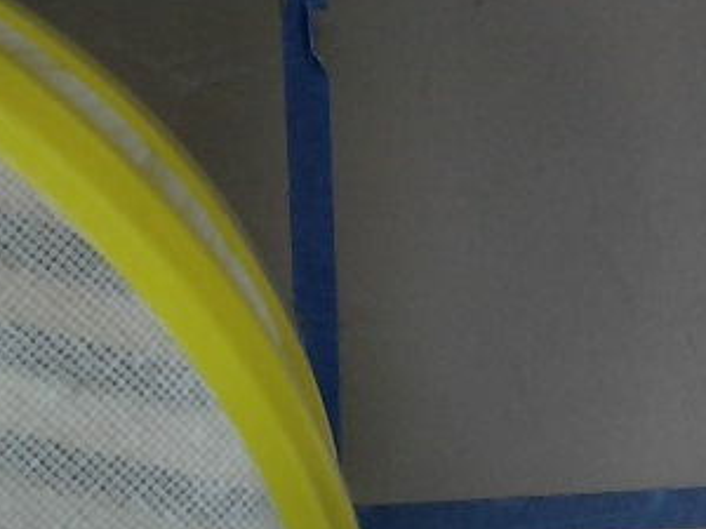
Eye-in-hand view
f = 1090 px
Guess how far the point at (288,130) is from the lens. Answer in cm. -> I'd estimate 24.4 centimeters.
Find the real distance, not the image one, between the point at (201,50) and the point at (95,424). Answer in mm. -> approx 110 millimeters
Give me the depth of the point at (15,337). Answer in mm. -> Around 151 millimeters.
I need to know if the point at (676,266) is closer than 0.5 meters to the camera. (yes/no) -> Yes
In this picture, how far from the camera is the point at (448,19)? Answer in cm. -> It's about 24.5 centimeters away.
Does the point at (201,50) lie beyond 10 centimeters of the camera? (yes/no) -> Yes
